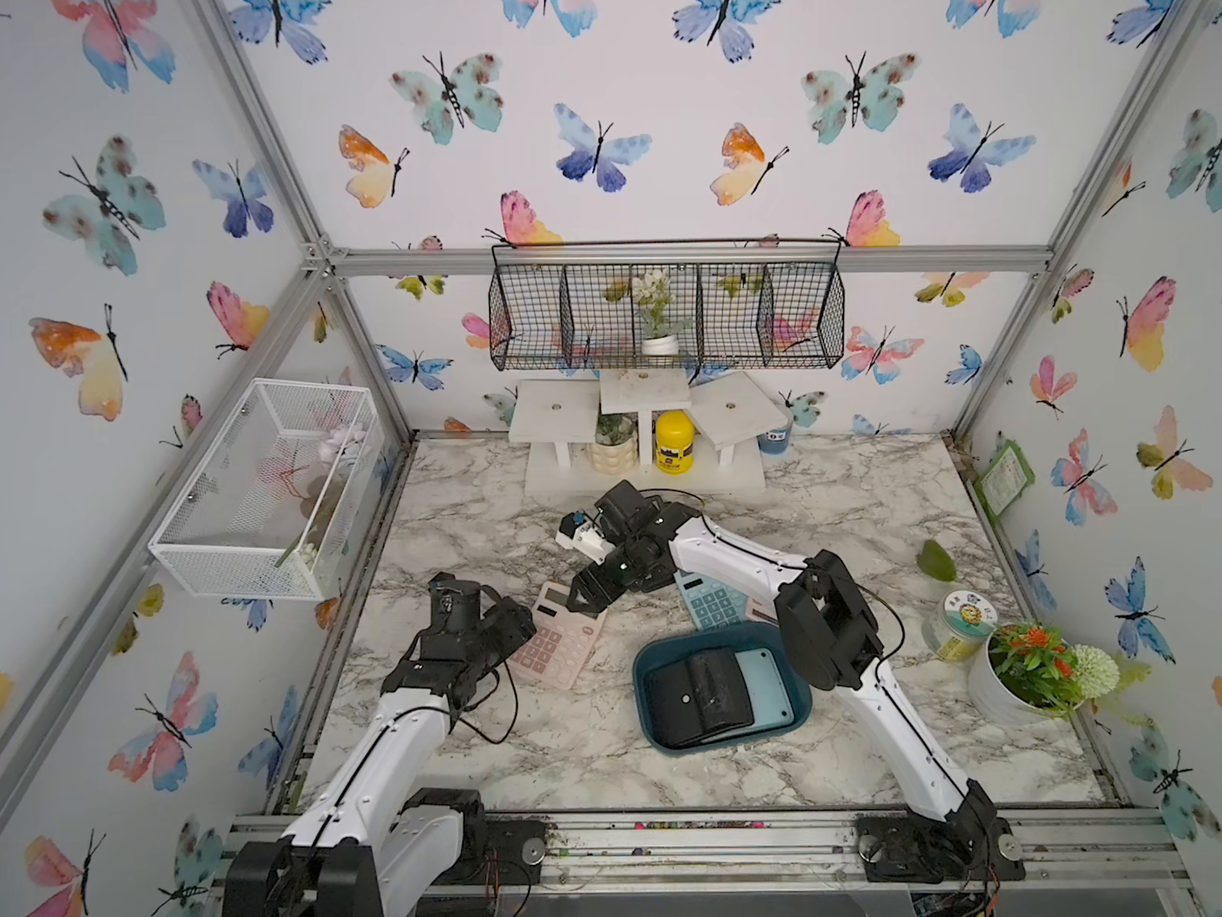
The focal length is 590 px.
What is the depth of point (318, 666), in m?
0.966
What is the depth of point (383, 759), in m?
0.503
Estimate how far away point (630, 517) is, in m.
0.814
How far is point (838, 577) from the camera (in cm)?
62.8
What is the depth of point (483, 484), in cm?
115.6
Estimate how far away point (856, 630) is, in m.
0.638
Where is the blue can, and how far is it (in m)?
(775, 442), 1.168 m
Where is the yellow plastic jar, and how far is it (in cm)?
(675, 432), 107.2 cm
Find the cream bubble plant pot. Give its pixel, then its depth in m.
(614, 449), 1.100 m
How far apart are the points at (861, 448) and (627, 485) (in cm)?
61.6
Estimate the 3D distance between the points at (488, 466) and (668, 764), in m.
0.667
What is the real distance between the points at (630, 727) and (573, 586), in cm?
22.2
